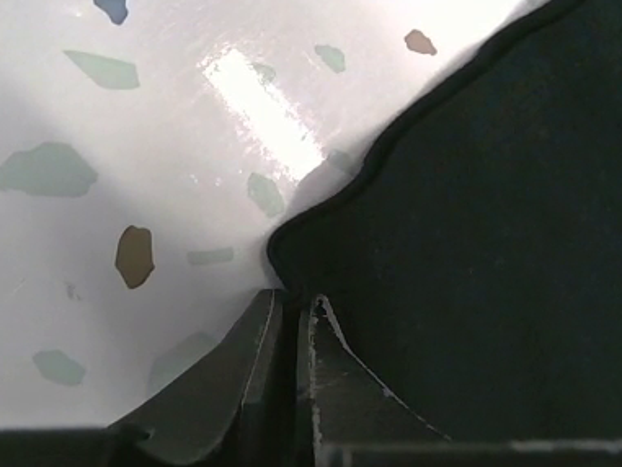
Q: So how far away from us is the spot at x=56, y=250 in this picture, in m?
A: about 0.135 meters
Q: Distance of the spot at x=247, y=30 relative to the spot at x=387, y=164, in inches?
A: about 1.8 inches
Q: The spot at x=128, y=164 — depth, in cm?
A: about 13.5 centimeters
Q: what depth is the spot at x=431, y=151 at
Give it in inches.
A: about 6.2 inches
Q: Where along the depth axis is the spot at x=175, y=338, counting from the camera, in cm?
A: about 14.8 centimeters
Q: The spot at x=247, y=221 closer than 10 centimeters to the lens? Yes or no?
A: no
